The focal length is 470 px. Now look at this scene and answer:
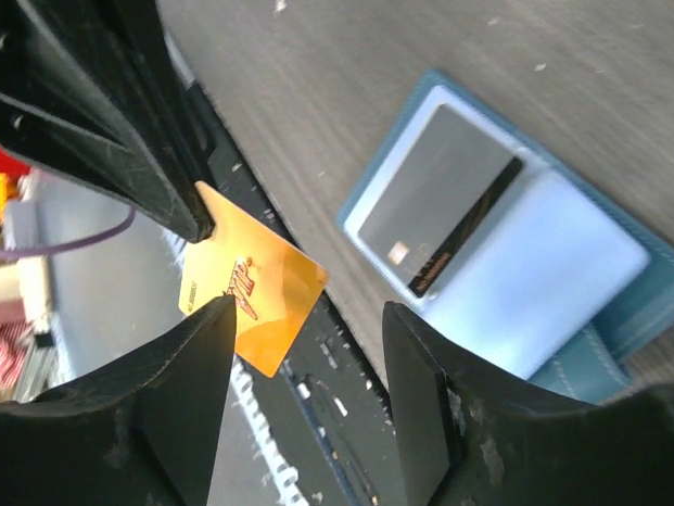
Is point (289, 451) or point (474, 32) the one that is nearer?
point (474, 32)

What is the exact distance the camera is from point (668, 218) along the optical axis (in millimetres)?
184

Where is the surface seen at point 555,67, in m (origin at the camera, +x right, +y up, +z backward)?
(0.095, 0.081, -0.209)

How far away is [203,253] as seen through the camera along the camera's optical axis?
167mm

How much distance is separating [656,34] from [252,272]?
0.178 metres

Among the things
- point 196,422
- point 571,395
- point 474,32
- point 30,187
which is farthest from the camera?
point 30,187

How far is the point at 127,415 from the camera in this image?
0.211 feet

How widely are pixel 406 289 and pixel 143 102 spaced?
16.2 cm

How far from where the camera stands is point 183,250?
0.420m

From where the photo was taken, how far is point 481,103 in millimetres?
230

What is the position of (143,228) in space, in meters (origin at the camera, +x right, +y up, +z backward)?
(-0.200, 0.025, -0.475)

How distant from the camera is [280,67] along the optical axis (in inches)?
13.01

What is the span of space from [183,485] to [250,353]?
0.276 feet

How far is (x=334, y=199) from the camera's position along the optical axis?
29.9 centimetres

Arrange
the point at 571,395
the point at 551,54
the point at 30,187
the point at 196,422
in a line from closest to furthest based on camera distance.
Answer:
the point at 196,422 < the point at 571,395 < the point at 551,54 < the point at 30,187

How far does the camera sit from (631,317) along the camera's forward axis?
179 millimetres

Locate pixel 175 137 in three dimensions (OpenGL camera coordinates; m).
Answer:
(-0.051, 0.036, -0.145)

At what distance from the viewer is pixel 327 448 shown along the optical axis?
0.309 meters

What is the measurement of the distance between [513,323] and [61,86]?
0.608 feet

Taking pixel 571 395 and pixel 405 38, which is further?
pixel 405 38

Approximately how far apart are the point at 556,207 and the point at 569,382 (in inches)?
2.69

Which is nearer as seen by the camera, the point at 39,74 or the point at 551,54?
the point at 39,74
